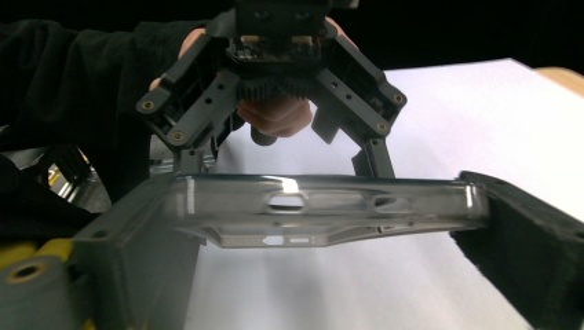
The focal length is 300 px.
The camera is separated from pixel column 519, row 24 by 111.2 cm.
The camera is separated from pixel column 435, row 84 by 47.2 cm.
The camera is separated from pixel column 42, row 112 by 31.9 cm.
